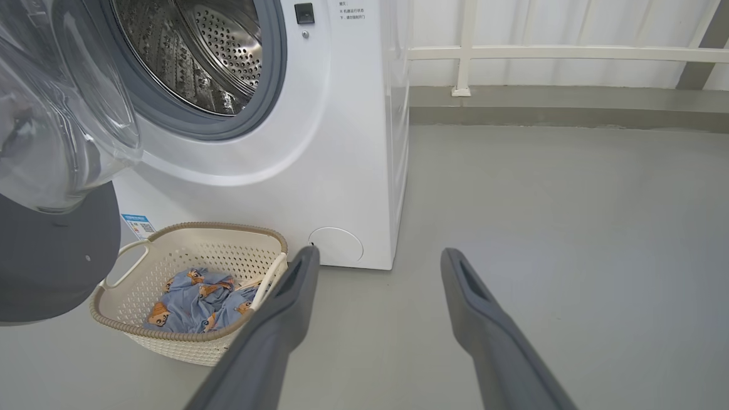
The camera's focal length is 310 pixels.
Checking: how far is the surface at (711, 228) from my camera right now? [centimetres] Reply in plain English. Seen from the camera, the surface at (711, 228) lies at a depth of 63.2 centimeters.
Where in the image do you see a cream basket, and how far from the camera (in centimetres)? (177, 256), 60.1 centimeters
